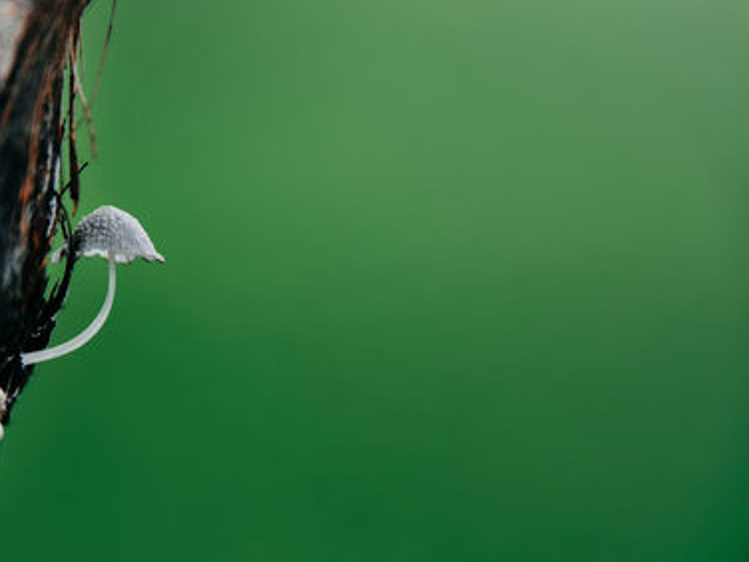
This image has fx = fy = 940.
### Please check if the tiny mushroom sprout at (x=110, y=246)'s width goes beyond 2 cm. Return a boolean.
False

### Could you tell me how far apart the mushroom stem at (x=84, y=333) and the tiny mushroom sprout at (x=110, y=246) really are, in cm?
0.9

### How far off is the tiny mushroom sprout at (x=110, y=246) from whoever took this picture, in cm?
7.9

